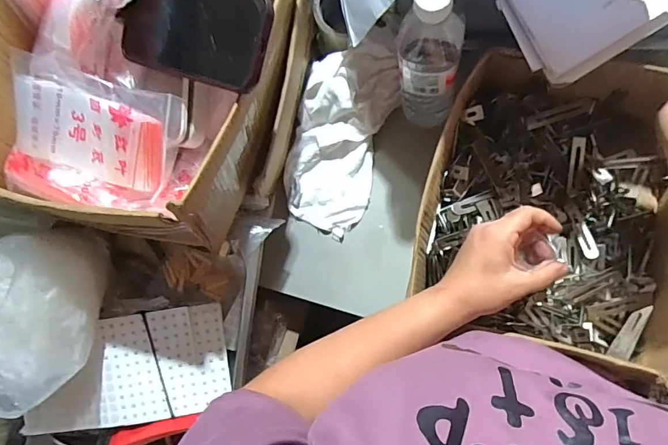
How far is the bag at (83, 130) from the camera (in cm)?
43.9
